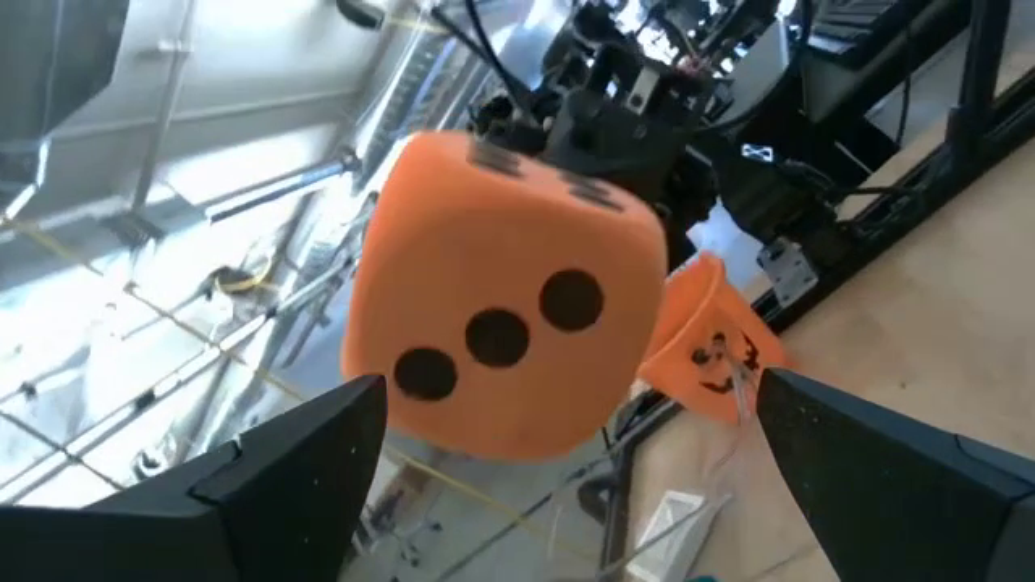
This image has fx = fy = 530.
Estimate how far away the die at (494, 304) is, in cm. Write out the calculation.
Real size ≈ 7.8 cm
Edges: (360, 256), (642, 357)
Size in pixels = √((642 − 360)² + (357 − 256)²) = 300 px
Distance from the camera = focal length × real size ÷ size in pixels = 530 × 7.8 ÷ 300 = 13.8 cm
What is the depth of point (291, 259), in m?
4.313
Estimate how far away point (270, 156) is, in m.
3.906
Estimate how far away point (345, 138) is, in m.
4.369
